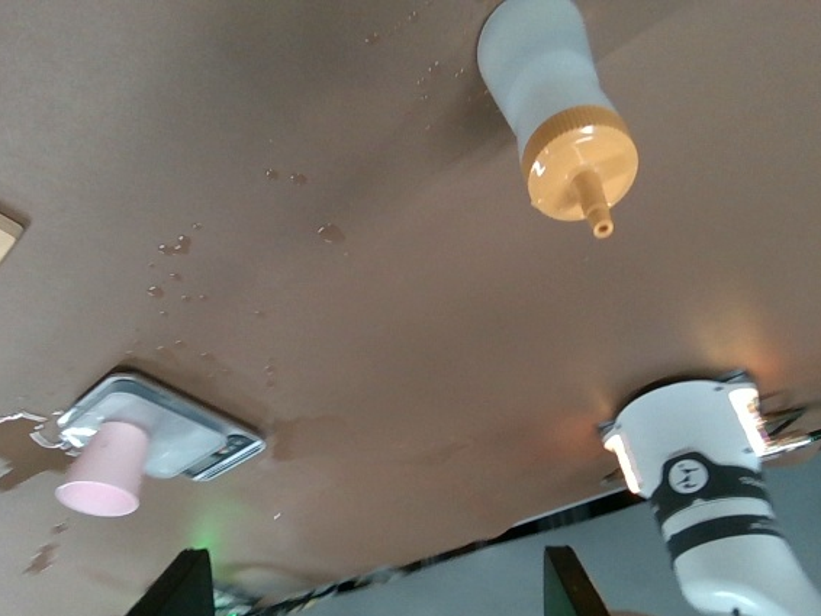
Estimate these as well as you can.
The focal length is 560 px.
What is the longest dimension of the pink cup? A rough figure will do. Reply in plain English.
Approximately 99 mm.

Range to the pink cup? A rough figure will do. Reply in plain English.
Approximately 564 mm.

